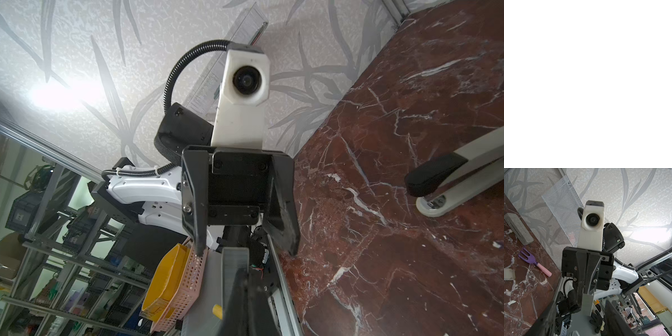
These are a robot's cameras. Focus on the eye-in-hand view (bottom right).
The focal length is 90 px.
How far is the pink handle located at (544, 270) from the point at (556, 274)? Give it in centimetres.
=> roughly 14.5 cm
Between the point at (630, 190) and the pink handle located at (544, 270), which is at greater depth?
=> the point at (630, 190)
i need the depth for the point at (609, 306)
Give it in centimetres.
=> roughly 8.4 cm
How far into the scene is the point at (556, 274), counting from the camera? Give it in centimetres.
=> roughly 63.5 cm
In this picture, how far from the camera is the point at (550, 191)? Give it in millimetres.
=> roughly 580 mm
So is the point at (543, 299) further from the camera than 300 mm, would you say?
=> yes
